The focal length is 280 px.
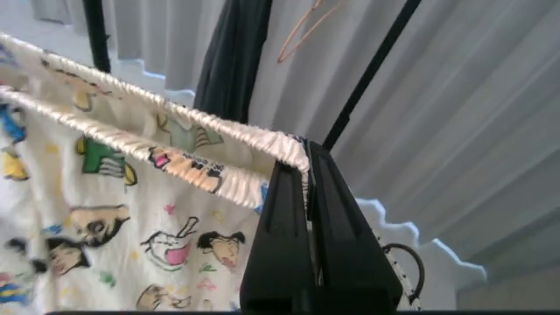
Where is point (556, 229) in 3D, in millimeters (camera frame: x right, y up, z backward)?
(1146, -296, -1152)

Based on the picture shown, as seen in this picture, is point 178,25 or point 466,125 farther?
point 178,25

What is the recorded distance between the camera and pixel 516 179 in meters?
1.09

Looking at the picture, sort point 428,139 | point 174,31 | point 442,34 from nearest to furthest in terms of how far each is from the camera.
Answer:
point 442,34 < point 428,139 < point 174,31

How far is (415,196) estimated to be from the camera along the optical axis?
52.37 inches

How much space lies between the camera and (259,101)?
57.66 inches

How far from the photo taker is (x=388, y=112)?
1176 mm

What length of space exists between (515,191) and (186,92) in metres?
1.66

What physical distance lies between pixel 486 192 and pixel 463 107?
0.38m

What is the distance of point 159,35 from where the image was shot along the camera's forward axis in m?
1.49

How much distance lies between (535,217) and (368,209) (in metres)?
0.67

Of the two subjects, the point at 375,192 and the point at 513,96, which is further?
the point at 375,192

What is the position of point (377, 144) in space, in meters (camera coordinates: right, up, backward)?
(0.453, 0.059, -1.285)

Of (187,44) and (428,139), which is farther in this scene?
(187,44)

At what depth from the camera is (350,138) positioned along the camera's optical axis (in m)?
1.31

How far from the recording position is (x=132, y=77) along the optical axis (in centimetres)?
161.9

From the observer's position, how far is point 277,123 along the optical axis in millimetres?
1475

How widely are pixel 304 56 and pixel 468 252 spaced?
124.2cm

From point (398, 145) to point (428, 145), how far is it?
0.383 ft

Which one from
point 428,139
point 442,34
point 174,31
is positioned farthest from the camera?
point 174,31

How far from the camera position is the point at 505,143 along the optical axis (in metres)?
1.04

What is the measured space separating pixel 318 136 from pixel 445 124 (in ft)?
1.75

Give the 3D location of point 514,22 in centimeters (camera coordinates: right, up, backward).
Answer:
(72.6, 41.6, -86.0)
